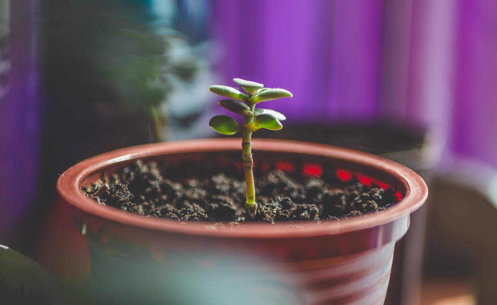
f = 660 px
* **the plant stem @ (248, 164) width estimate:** 0.3 cm.
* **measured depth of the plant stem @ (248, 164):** 22.9 cm.
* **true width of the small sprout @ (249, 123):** 2.5 cm.
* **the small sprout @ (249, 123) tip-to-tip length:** 4.5 cm.
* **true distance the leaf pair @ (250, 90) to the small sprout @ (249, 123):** 1.1 cm.
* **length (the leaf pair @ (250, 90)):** 2.7 cm.
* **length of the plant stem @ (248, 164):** 3.8 cm.
